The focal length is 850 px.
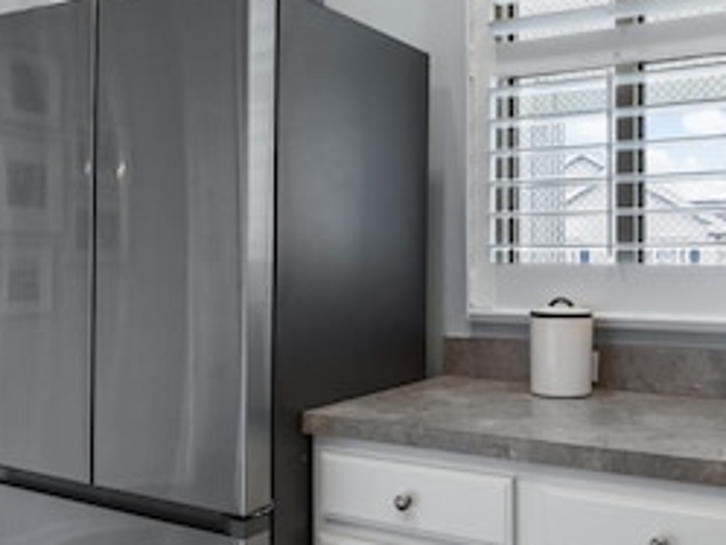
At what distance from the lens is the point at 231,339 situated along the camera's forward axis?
1.52 meters

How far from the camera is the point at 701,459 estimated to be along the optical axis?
1.26m

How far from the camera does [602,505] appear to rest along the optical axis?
1.36 metres

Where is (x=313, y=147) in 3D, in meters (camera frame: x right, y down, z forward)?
(-0.10, -0.25, 1.69)

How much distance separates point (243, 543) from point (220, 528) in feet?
0.20

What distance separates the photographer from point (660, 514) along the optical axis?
1.30 metres

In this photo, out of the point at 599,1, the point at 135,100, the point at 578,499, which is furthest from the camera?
the point at 599,1

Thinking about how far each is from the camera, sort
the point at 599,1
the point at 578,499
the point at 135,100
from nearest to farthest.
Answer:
the point at 578,499 → the point at 135,100 → the point at 599,1

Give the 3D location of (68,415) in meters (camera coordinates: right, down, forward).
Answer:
(-0.61, 0.29, 1.75)

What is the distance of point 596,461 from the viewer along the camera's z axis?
1.35 m

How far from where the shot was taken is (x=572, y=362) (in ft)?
5.97

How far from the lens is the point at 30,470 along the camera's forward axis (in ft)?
6.00

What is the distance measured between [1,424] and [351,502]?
0.83 m

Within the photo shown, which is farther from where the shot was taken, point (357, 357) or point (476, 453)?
point (357, 357)

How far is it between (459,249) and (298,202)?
0.64 meters

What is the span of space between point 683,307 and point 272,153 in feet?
3.19

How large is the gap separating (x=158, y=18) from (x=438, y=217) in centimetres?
89

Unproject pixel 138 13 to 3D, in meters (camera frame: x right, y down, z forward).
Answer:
(-0.43, -0.50, 1.64)

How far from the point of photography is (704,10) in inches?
71.8

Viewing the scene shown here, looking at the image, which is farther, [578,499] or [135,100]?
[135,100]

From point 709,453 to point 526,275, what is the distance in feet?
2.73

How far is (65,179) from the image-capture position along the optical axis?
1762mm

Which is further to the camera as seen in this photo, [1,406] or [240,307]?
[1,406]
